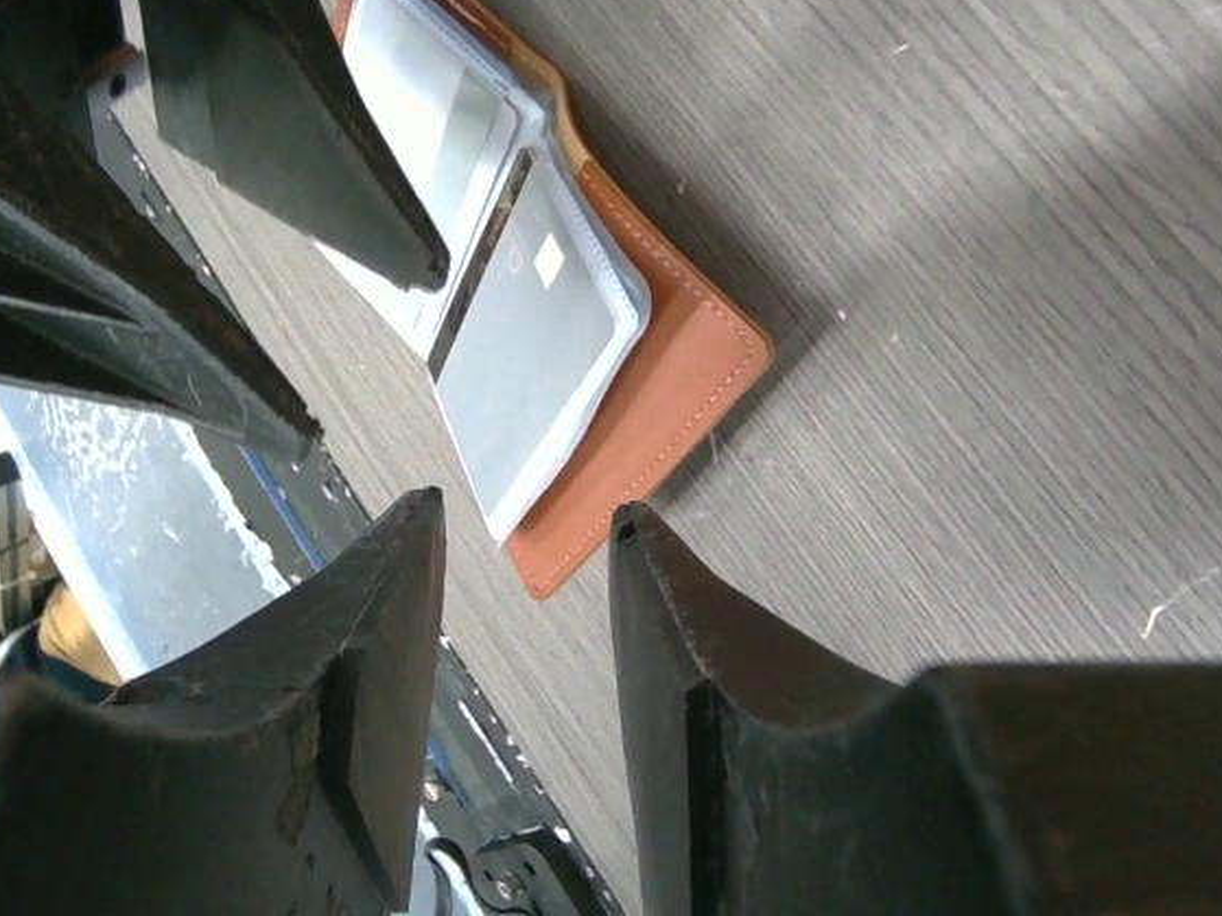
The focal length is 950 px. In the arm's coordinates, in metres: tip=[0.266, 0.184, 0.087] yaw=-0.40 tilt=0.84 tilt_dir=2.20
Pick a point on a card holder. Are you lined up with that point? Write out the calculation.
Card holder: pixel (698, 359)
Going straight down, the gripper lands at: (744, 386)
Offset right in the image ≈ -0.011 m
Offset up in the image ≈ 0.003 m
Image right, in the arm's axes = (cos(yaw), sin(yaw)) = (cos(-0.40), sin(-0.40)) = (0.921, -0.389)
Image up, in the arm's axes = (-sin(yaw), cos(yaw)) = (0.389, 0.921)
Move = offset right * image right + offset up * image up = -0.011 * (0.921, -0.389) + 0.003 * (0.389, 0.921) = (-0.009, 0.007) m
New position = tip + move = (0.266, 0.184) + (-0.009, 0.007) = (0.257, 0.191) m
Distance to move = sqrt((-0.009)^2 + 0.007^2) = 0.011 m
Lined up (within 0.02 m)? 0.011 < 0.02, so yes
